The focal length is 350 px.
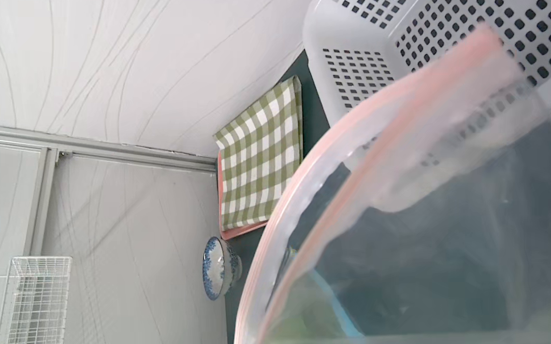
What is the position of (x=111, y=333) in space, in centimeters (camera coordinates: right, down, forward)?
(-33.7, 30.9, 68.3)

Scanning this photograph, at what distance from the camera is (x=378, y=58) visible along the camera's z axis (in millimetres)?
454

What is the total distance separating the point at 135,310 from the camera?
72.6 cm

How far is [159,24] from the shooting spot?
1.753 feet

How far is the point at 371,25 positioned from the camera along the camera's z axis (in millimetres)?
452

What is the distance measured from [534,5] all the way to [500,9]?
2.9 cm

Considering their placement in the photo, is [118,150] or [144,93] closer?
[144,93]

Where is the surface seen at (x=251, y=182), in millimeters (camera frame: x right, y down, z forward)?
(-50, 20, 709)

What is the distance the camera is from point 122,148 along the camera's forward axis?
0.808 meters

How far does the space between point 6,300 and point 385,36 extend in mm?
745

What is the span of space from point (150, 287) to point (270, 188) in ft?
1.198

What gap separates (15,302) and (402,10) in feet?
2.468

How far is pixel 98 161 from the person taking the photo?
0.799 m

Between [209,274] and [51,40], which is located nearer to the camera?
[51,40]

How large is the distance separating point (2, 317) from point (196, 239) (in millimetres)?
411

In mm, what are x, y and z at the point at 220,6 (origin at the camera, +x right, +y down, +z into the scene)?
(-86, -239, 534)

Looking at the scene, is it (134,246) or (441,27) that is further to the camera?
(134,246)

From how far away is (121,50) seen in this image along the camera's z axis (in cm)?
56.1

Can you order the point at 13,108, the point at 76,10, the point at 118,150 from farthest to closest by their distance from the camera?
the point at 118,150
the point at 13,108
the point at 76,10

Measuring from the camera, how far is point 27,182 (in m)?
0.689

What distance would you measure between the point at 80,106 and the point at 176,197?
1.030 ft

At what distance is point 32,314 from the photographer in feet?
1.969

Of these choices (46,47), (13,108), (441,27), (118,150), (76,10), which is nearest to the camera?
(441,27)
